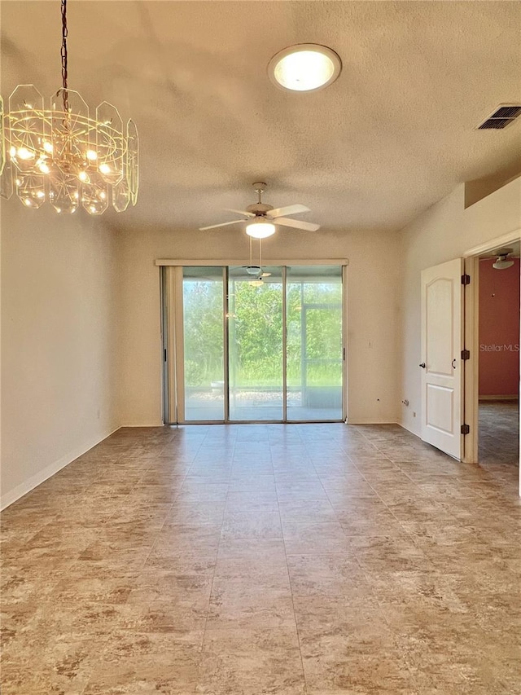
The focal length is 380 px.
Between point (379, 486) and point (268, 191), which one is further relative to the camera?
point (268, 191)

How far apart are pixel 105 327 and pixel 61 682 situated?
4.14m

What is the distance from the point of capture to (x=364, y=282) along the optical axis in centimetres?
568

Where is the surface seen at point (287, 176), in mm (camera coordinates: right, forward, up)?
(265, 3643, 1659)

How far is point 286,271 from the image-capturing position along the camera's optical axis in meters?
5.77

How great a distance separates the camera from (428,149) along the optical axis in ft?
10.2

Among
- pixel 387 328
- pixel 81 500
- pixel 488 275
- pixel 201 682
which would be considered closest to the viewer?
pixel 201 682

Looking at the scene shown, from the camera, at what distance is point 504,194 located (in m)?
3.24

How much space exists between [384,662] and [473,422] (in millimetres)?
2978

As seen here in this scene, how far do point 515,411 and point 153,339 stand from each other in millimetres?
6386

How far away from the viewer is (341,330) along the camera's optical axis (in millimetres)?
5832

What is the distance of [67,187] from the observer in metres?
2.00

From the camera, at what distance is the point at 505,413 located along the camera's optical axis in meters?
6.54

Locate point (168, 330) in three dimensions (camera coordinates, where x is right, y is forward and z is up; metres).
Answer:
(-1.39, 5.71, 0.26)

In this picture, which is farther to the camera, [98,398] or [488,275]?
[488,275]

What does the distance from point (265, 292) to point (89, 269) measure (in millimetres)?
2493

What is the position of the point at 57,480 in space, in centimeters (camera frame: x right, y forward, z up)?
(-190, 352, -124)

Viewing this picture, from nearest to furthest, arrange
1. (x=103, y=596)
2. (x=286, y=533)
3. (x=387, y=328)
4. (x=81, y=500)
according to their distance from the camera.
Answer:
(x=103, y=596), (x=286, y=533), (x=81, y=500), (x=387, y=328)

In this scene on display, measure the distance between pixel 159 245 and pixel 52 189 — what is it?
3652 millimetres

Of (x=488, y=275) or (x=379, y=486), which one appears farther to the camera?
(x=488, y=275)

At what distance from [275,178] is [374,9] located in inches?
76.8

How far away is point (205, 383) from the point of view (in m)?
5.79

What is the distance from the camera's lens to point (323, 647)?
1.58 meters
